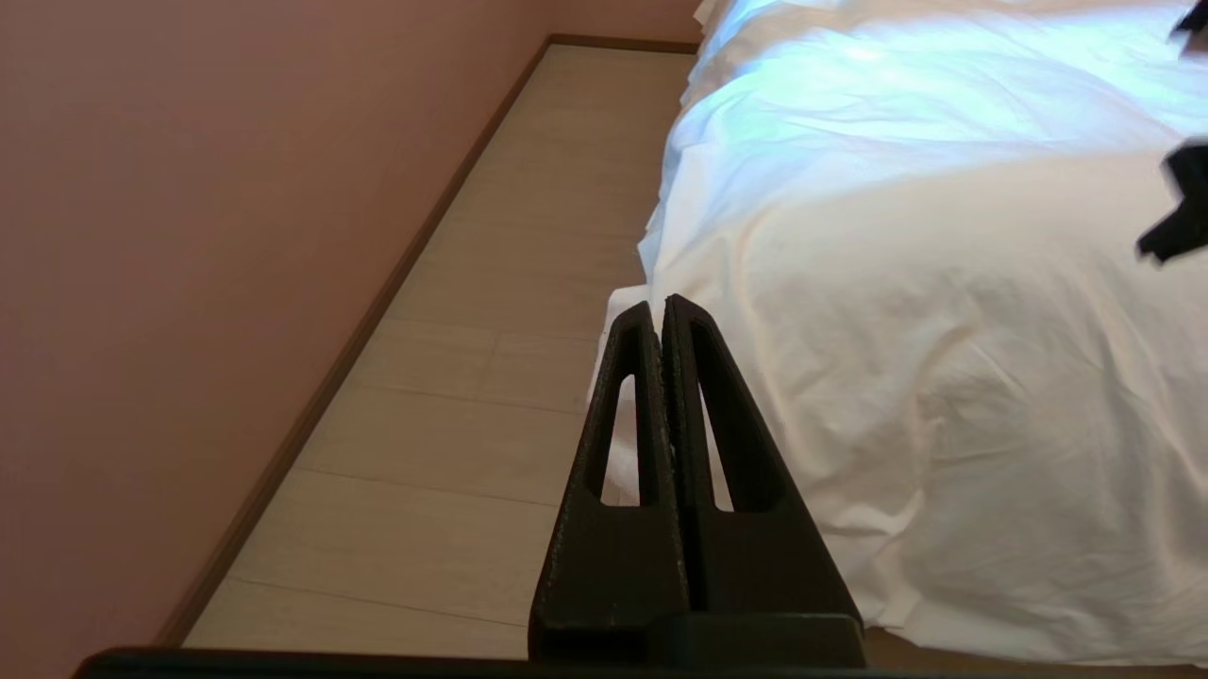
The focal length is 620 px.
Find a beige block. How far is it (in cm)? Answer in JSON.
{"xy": [261, 619], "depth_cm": 85.1}
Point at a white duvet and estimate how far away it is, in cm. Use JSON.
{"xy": [916, 191], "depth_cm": 56.5}
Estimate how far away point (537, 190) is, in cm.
165.0
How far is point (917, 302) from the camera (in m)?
0.533
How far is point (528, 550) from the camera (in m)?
0.925
